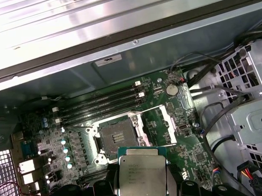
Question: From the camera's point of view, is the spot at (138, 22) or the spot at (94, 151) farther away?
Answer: the spot at (138, 22)

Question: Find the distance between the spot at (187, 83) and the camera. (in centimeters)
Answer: roughly 30.8 cm

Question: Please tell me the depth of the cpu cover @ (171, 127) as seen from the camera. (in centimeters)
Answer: roughly 28.8 cm

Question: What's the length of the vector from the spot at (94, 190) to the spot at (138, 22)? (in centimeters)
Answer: roughly 32.1 cm

